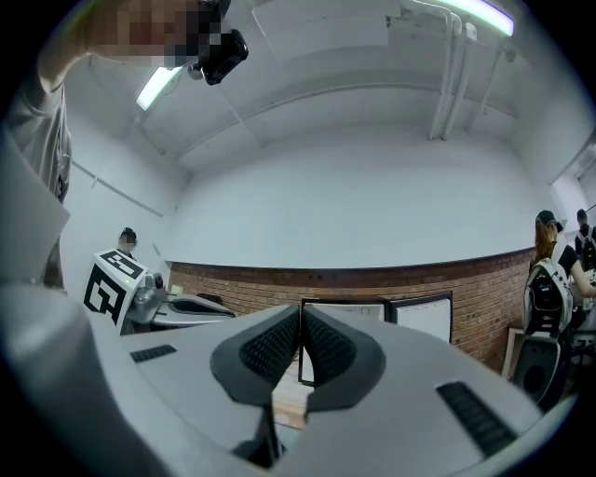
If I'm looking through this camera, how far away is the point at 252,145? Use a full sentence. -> The point at 252,145 is at a depth of 179.1 centimeters.
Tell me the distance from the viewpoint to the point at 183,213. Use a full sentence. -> From where the picture was taken, the point at 183,213 is about 187.9 centimeters away.
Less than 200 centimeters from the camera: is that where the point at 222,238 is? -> Yes.
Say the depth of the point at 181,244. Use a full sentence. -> The point at 181,244 appears at a camera distance of 164.4 centimeters.
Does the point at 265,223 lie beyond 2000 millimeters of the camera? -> No.
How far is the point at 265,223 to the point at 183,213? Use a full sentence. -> The Euclidean distance from the point at 265,223 to the point at 183,213 measures 168.7 centimeters.
